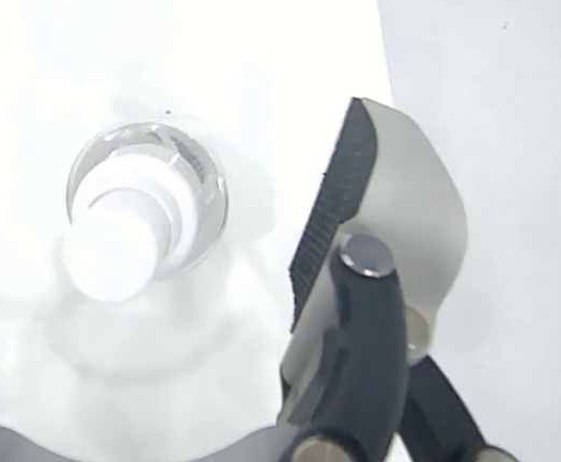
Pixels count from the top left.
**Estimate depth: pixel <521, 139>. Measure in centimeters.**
79.3

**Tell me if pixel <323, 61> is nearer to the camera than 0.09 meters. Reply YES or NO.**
NO

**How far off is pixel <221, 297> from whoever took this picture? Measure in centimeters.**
22.7

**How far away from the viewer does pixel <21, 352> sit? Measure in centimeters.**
22.4

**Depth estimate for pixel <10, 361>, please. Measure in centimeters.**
22.5

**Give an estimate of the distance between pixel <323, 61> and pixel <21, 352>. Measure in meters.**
0.178

